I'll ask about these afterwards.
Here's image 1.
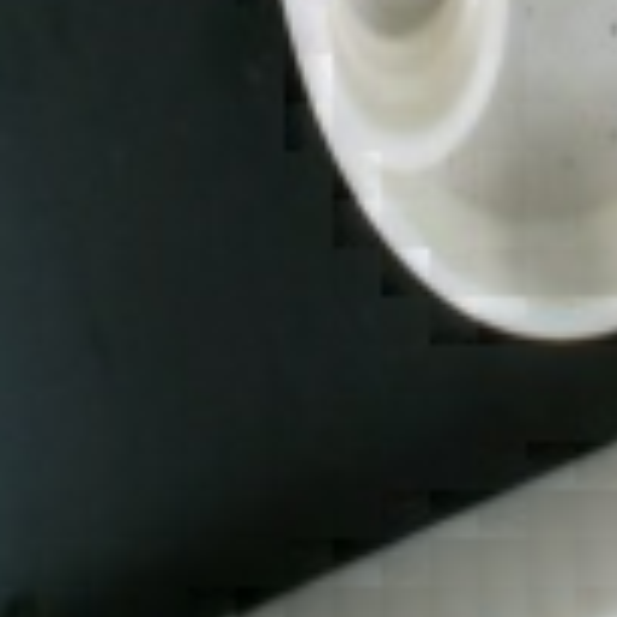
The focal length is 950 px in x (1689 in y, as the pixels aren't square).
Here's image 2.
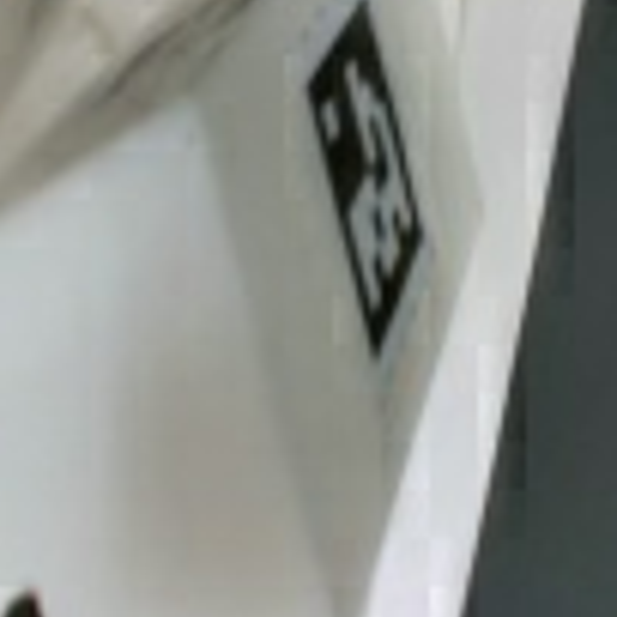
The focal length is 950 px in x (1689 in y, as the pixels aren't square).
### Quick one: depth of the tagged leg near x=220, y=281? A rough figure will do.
Estimated at 9 centimetres.

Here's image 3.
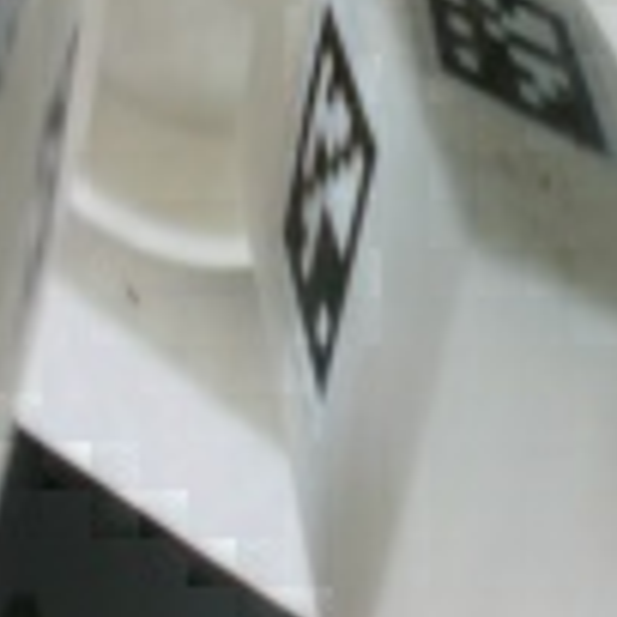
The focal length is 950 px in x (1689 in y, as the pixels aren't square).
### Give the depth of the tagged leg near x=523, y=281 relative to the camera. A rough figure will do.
8 centimetres.

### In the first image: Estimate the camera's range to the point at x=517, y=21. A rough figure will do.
About 17 centimetres from the camera.

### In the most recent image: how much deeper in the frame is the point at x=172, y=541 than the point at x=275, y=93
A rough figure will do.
By about 9 centimetres.

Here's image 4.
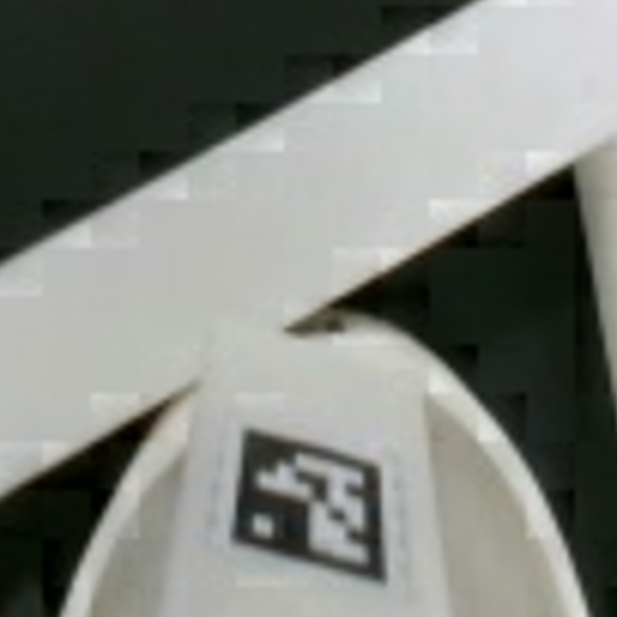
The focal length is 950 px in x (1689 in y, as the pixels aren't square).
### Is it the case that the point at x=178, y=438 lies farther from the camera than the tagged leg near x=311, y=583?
yep

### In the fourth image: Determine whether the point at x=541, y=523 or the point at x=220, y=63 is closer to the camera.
The point at x=541, y=523 is closest.

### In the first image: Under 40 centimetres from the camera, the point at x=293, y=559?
yep

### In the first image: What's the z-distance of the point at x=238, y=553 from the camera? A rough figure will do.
It's about 21 centimetres away.

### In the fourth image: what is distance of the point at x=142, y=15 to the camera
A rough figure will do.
Estimated at 19 centimetres.

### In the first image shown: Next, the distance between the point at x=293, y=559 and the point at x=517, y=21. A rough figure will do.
I get 8 centimetres.

